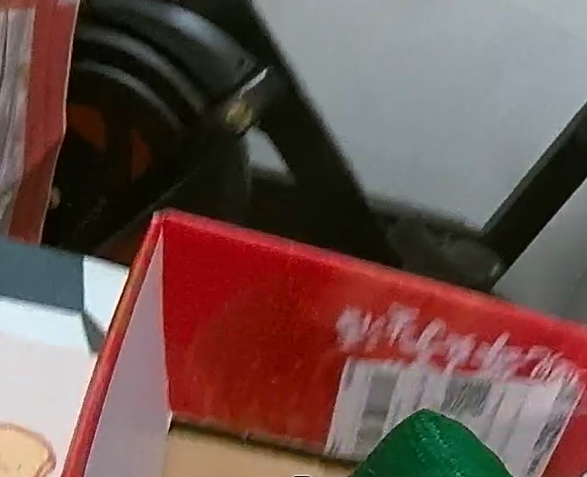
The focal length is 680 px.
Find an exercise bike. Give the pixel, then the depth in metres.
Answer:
(293, 117), 0.838 metres

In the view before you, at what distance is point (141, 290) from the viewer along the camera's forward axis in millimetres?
247

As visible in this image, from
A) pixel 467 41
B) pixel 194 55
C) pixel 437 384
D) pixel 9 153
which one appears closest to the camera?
pixel 437 384

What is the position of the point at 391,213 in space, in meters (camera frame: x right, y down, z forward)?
(0.124, -0.033, 0.866)

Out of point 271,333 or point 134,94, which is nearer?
point 271,333

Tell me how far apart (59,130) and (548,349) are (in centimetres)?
60.3

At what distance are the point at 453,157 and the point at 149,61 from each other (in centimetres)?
54.7

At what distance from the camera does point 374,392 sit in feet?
1.06

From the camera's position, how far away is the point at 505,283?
124.3cm

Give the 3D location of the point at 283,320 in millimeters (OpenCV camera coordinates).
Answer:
(-5, 37, 306)

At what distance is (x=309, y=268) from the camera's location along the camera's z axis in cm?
29.4

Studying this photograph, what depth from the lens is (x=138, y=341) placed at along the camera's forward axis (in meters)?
0.25

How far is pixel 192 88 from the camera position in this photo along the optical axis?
0.80 metres

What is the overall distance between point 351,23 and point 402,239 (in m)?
0.47

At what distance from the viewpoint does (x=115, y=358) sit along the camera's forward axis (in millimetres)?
215

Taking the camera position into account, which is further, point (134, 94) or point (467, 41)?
point (467, 41)

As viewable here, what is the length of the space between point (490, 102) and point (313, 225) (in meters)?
0.39

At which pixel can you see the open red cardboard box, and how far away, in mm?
(442, 348), 312 mm

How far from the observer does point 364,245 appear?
863 millimetres
